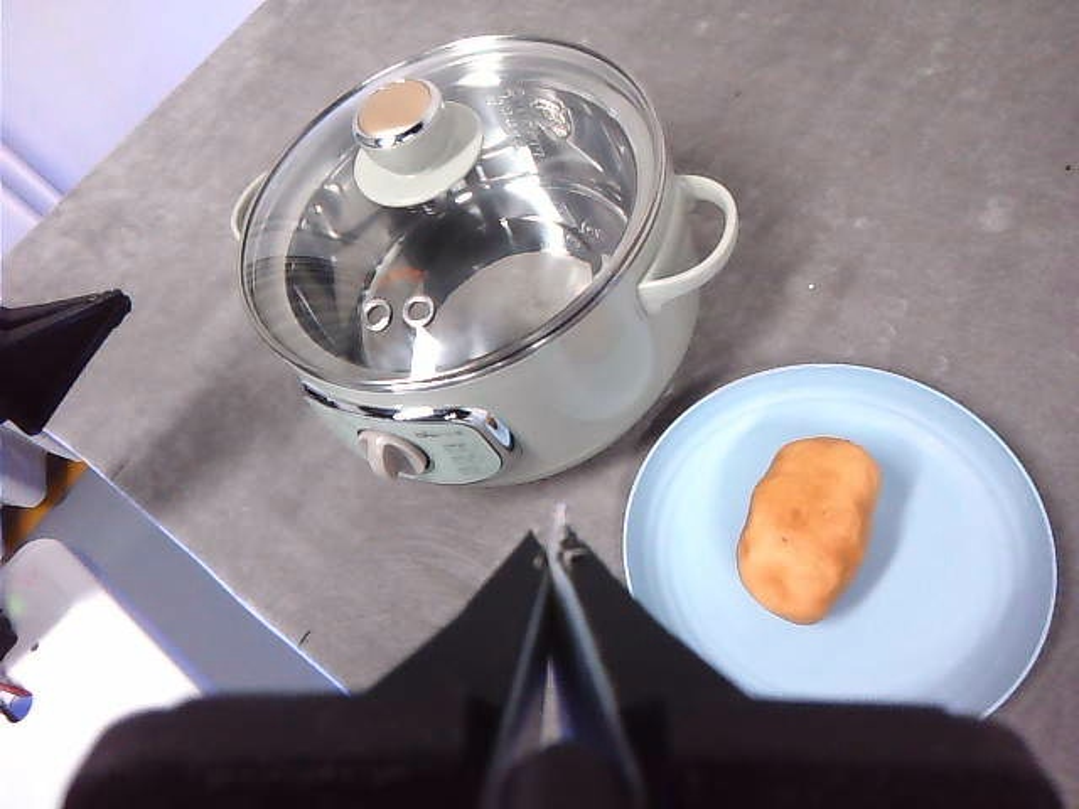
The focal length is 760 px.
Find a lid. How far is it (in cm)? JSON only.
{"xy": [447, 218], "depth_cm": 50.8}
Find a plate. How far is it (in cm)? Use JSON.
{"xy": [941, 616], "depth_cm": 36.4}
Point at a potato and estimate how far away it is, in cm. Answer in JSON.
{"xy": [803, 543], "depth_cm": 34.8}
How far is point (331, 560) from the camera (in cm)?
47.9
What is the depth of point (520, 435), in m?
0.390
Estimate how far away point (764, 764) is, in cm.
5.3
